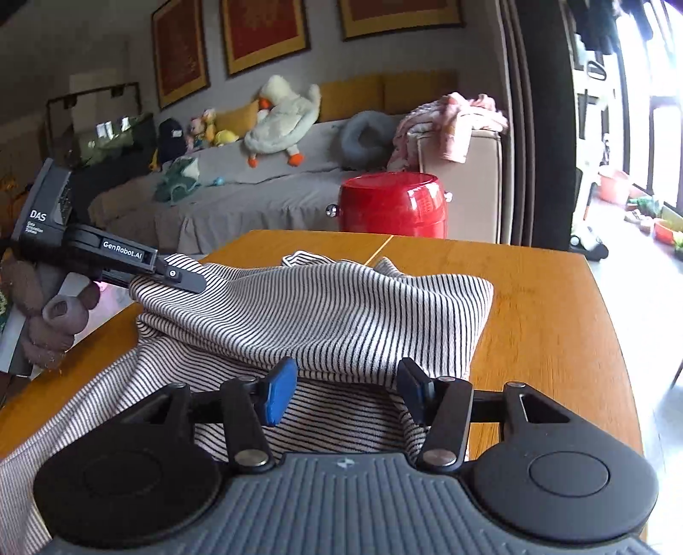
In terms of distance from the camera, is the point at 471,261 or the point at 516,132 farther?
the point at 516,132

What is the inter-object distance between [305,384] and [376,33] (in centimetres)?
190.4

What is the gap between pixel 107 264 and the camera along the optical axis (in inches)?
7.80

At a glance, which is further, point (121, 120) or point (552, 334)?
point (121, 120)

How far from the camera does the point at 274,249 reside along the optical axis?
18.19 inches

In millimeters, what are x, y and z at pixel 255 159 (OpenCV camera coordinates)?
(-551, -796, 1782)

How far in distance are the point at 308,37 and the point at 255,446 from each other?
2.137 meters

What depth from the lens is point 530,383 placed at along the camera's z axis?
183 mm

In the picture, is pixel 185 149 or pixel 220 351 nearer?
pixel 220 351

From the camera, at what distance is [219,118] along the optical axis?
1.970 metres

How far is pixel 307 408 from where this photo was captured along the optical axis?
15.7cm

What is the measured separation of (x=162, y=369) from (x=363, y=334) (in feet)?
0.456

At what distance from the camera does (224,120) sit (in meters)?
1.939

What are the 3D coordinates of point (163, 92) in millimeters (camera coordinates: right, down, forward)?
(-1619, -1754, 2079)

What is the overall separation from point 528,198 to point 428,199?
0.582 metres

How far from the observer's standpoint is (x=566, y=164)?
1.040 metres

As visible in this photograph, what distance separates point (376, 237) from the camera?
1.486 feet

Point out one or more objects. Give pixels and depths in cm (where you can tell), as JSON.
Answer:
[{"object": "wooden table", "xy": [555, 320], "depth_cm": 23.3}, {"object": "grey sofa", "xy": [256, 192], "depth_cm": 135.7}, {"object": "red drum stool", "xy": [393, 205], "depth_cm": 63.7}, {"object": "striped garment", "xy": [325, 308], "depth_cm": 19.7}, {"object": "brown glove", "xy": [51, 316]}]
